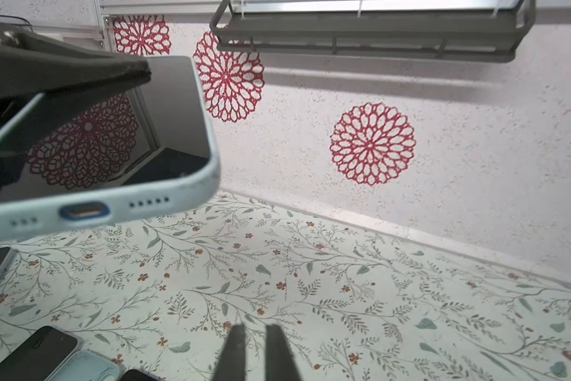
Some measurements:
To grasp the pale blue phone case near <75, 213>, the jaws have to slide left.
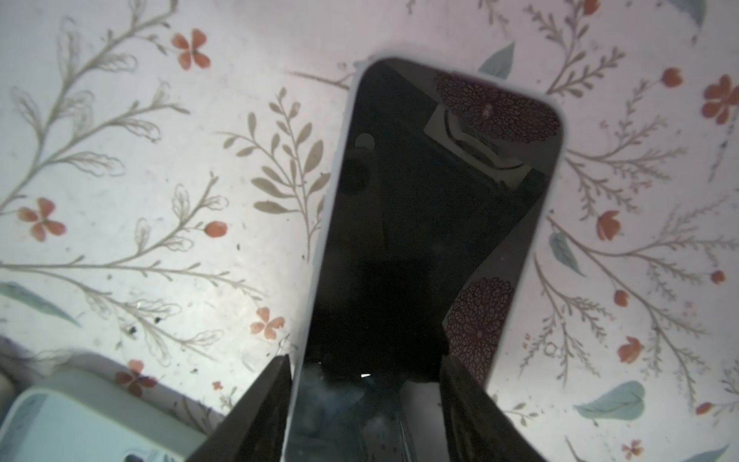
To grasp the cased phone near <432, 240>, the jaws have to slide right.
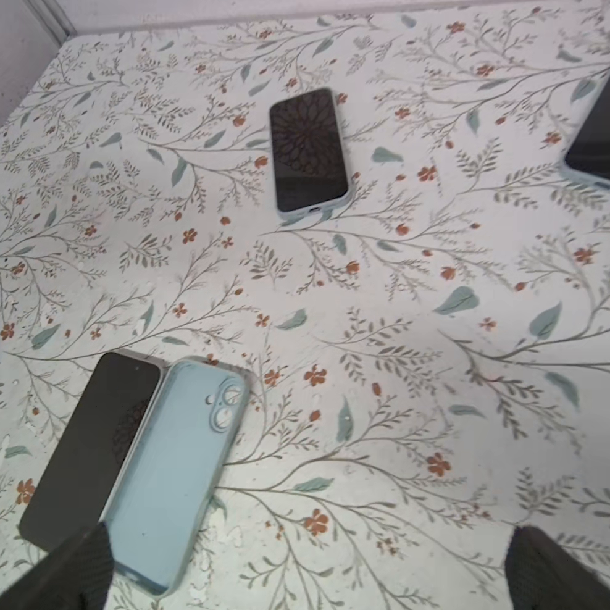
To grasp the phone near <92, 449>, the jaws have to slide left.
